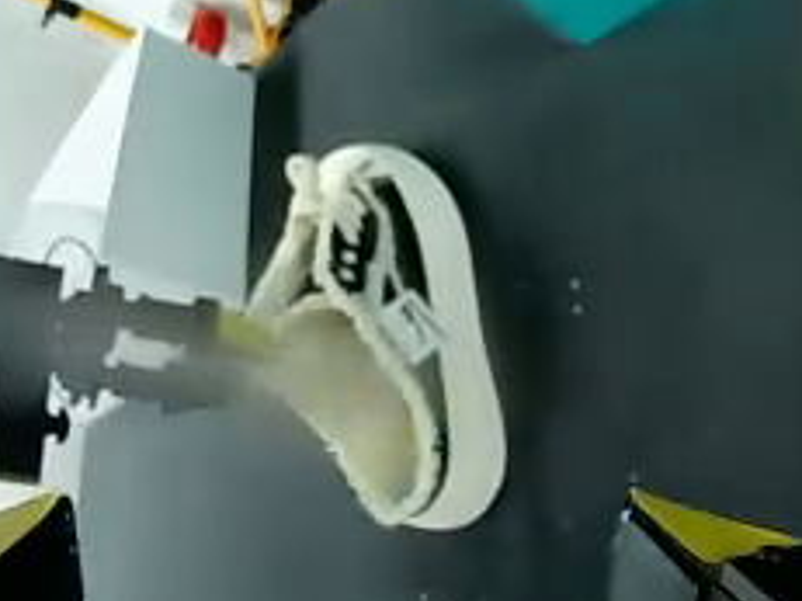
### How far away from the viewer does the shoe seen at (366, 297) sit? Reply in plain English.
From the lens, the shoe seen at (366, 297) is about 38.4 cm away.

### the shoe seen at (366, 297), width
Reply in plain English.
The real width of the shoe seen at (366, 297) is roughly 12.4 cm.

